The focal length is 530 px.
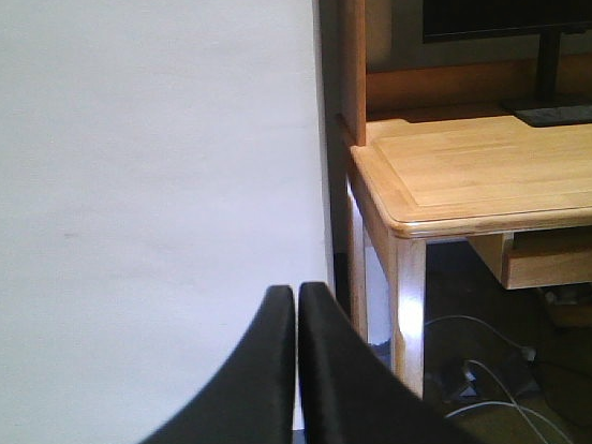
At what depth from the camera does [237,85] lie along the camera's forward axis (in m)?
0.826

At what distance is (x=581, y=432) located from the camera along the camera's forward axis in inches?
48.39

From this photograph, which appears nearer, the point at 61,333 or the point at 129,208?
the point at 129,208

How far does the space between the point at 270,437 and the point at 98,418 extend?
3.838 feet

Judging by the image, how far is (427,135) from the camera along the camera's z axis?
0.911 meters

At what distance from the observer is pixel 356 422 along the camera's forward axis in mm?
69

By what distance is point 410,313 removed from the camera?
70.5 centimetres

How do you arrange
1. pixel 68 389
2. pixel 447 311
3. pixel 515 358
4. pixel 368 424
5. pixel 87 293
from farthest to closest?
pixel 447 311 > pixel 515 358 > pixel 68 389 > pixel 87 293 > pixel 368 424

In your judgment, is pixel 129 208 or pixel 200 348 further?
pixel 200 348

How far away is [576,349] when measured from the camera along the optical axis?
1463 millimetres

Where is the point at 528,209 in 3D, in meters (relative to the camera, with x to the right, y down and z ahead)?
(0.275, -0.015, 0.635)

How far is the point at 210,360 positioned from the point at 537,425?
0.769 meters

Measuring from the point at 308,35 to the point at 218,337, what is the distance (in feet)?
1.909

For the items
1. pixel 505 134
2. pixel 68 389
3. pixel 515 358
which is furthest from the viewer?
pixel 515 358

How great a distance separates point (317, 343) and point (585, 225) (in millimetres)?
637

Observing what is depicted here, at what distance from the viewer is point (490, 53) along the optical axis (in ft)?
3.604

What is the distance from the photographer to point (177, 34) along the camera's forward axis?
789 millimetres

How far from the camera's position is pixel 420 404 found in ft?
0.240

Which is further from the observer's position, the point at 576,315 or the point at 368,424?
the point at 576,315

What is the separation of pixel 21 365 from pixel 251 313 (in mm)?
448

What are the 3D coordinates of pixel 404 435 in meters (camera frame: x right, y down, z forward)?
(0.013, 0.025, 0.066)

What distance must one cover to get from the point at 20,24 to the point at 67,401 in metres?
0.717

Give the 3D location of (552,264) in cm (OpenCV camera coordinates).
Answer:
(31.7, 5.2, 66.6)
